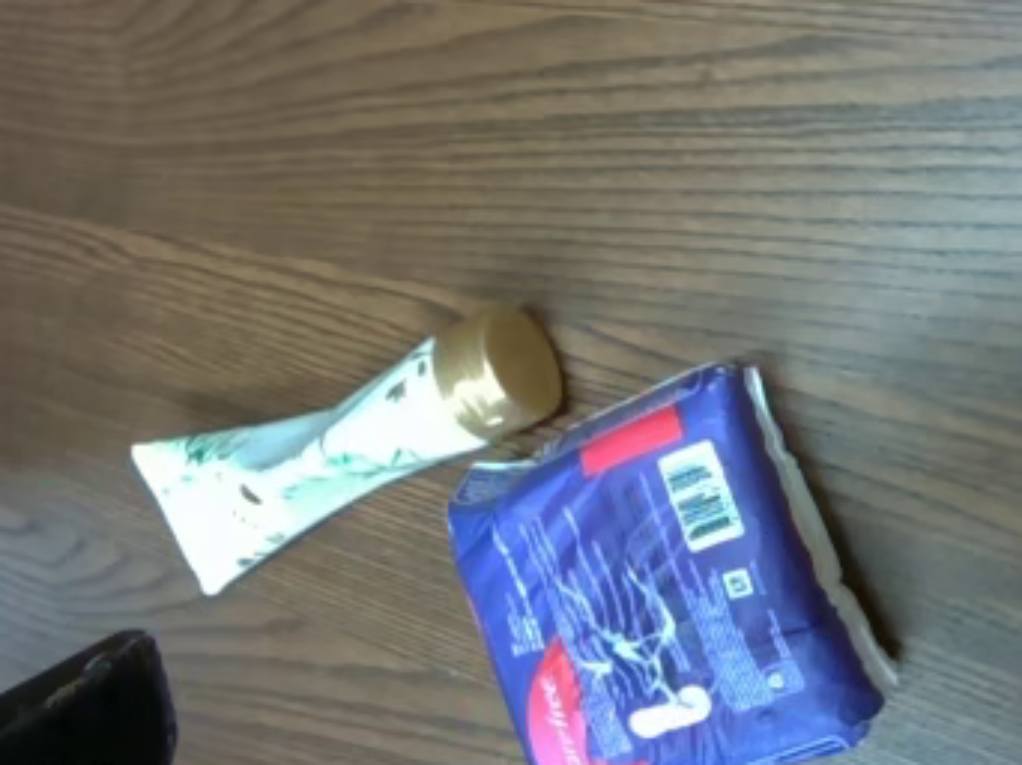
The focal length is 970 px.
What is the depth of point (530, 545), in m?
0.335
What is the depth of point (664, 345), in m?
0.379
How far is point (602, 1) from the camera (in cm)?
38.6
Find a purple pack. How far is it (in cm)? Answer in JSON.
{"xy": [682, 649], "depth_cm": 31.6}
